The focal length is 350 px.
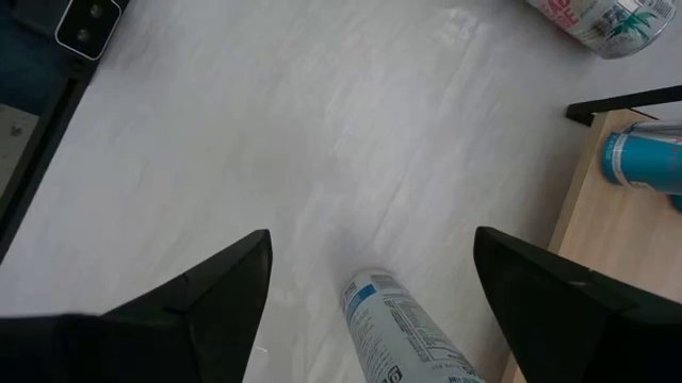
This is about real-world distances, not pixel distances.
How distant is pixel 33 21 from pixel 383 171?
24.9 cm

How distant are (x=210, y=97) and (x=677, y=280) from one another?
425 millimetres

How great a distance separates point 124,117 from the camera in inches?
10.32

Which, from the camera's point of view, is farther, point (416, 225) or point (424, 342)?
point (416, 225)

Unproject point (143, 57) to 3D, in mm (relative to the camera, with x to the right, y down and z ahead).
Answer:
(-146, -100, 259)

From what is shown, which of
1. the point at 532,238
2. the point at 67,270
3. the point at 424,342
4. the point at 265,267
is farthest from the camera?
the point at 532,238

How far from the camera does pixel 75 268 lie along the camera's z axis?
27.1cm

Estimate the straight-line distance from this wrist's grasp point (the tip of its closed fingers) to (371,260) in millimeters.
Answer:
202

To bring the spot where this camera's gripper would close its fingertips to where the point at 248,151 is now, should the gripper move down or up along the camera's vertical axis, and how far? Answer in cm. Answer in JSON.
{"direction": "up", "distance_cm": 5.0}

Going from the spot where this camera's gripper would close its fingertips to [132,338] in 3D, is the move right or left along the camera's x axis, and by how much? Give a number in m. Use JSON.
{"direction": "left", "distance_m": 0.038}

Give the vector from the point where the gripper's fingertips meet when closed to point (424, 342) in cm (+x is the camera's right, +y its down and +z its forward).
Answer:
(3.9, 6.8, 8.9)

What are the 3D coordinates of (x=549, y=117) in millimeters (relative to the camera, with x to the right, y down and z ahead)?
(192, -67, 314)

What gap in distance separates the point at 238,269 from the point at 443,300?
283 mm

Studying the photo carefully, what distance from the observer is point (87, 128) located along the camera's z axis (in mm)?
259

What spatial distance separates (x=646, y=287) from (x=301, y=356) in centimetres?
30.6

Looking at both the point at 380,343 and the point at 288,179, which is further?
the point at 288,179

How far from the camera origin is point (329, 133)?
0.941ft

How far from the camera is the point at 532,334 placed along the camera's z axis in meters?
0.08

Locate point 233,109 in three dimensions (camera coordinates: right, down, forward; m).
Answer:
(-0.082, -0.065, 0.273)

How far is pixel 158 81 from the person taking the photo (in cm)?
26.3

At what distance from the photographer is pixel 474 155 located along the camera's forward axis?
308mm

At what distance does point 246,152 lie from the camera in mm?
279

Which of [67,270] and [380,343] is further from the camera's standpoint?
[67,270]

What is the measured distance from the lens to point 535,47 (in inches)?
11.97

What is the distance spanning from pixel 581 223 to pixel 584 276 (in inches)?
10.05

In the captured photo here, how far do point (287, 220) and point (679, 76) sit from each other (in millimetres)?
393

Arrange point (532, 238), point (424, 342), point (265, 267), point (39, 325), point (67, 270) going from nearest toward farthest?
point (39, 325) < point (265, 267) < point (424, 342) < point (67, 270) < point (532, 238)
